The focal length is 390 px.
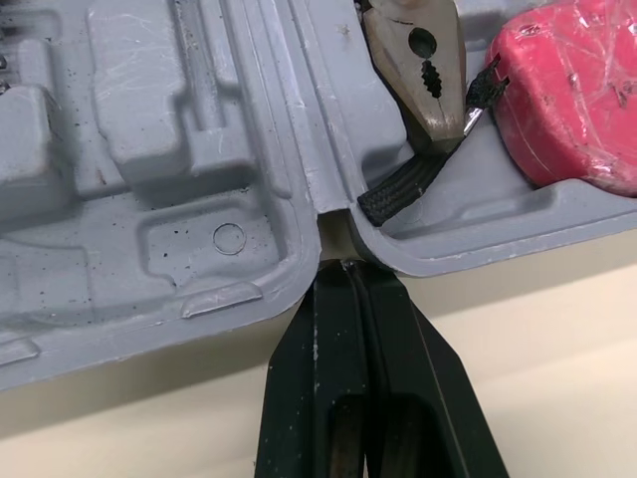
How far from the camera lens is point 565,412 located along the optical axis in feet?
0.322

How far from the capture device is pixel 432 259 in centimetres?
8.7

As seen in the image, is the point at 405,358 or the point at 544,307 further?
the point at 544,307

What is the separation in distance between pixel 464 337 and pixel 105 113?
101 millimetres

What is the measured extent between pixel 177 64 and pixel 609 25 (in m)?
0.111

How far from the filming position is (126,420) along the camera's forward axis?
9.1 centimetres

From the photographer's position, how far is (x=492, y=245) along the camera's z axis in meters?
0.089

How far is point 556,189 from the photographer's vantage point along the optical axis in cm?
9.5

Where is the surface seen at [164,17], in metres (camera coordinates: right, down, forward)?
(-0.038, -0.055, 0.094)

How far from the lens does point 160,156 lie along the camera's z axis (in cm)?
8.8

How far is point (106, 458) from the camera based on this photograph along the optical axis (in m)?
0.088

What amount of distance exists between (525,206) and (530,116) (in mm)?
23

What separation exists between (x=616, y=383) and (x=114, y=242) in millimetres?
132

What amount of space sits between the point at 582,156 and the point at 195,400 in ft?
0.361

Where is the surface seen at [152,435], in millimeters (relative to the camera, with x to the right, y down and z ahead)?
(-39, 44, 90)

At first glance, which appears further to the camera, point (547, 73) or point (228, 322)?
point (547, 73)

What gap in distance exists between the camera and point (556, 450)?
0.317ft

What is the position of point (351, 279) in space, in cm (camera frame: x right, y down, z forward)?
(0.7, 0.8, 8.6)

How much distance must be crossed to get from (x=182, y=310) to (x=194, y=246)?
22mm

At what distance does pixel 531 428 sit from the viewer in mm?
96
